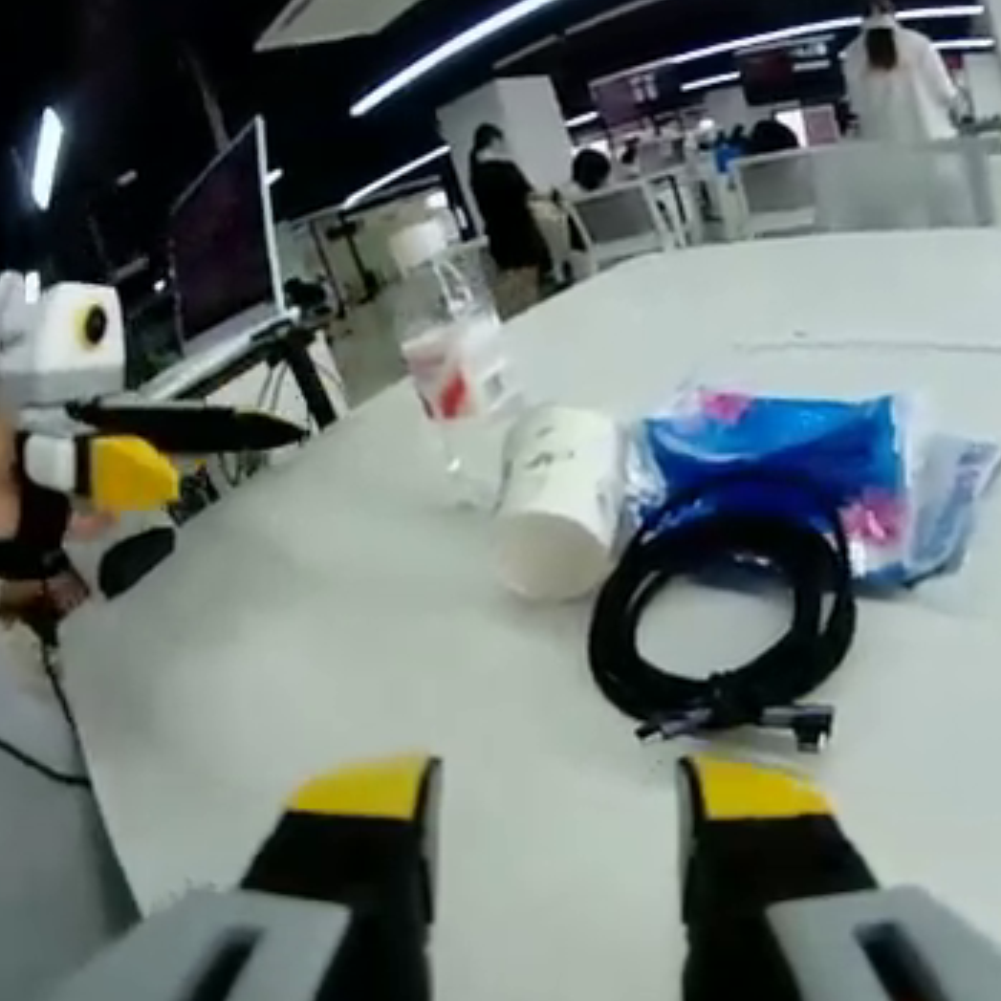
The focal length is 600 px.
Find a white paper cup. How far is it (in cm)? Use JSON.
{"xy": [563, 451], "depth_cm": 27.6}
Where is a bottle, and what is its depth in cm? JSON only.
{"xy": [448, 322], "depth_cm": 32.4}
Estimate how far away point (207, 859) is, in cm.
18.4
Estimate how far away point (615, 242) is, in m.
2.808
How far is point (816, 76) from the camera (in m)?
2.376
